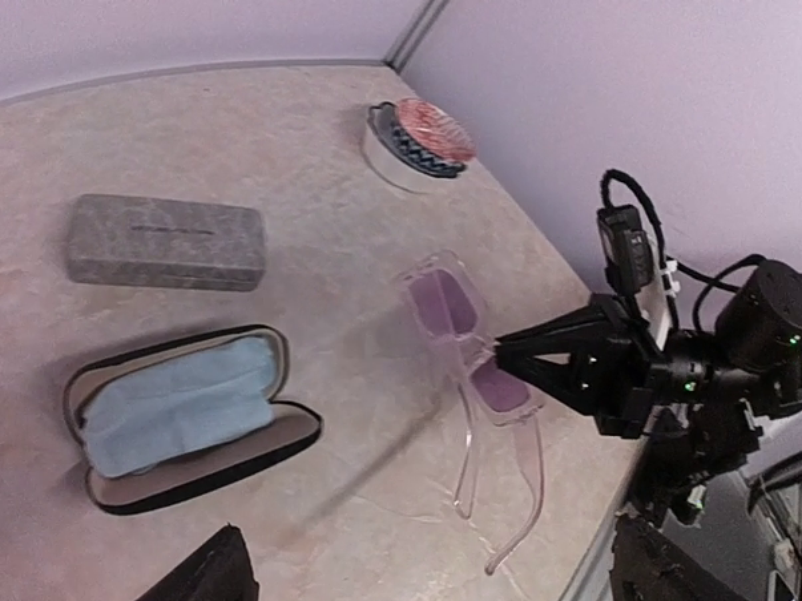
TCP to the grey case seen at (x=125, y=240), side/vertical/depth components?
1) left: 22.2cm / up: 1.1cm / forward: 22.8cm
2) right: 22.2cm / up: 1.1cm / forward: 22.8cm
1) left: 22.2cm / up: 1.1cm / forward: 22.8cm
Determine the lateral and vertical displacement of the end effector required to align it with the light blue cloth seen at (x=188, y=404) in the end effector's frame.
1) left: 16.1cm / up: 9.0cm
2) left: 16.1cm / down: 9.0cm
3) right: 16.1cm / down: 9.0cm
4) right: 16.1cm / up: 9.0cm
2) left: 16.1cm / down: 9.0cm
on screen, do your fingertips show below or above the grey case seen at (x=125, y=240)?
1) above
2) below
2) below
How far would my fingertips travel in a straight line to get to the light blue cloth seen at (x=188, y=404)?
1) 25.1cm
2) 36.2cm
1) 25.1cm
